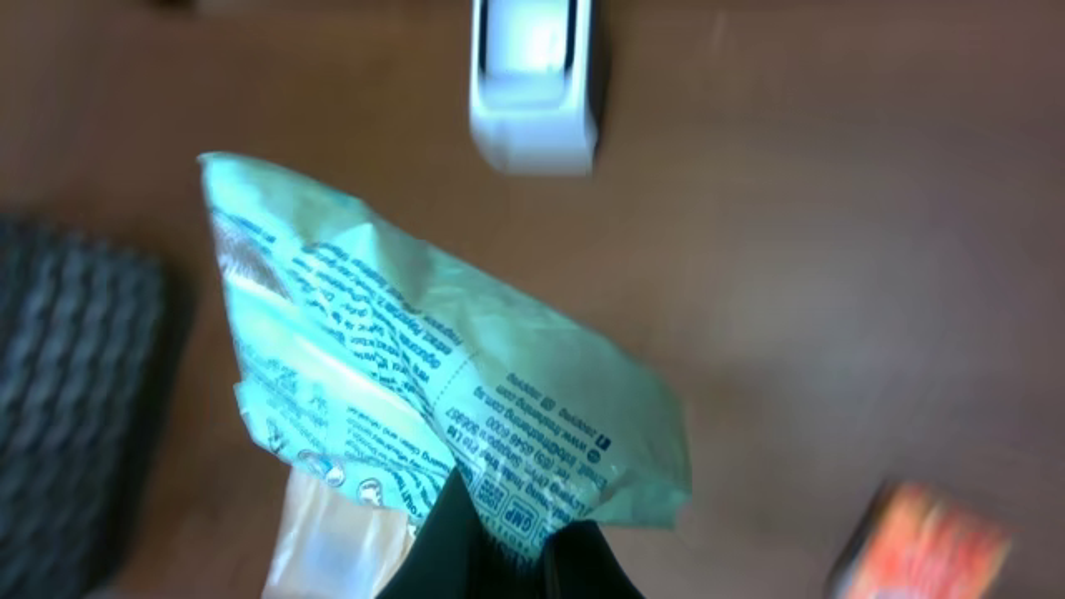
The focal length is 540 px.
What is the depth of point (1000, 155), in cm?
31.8
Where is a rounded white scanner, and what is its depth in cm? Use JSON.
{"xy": [538, 77], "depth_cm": 36.9}
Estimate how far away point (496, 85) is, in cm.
38.2
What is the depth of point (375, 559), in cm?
38.4
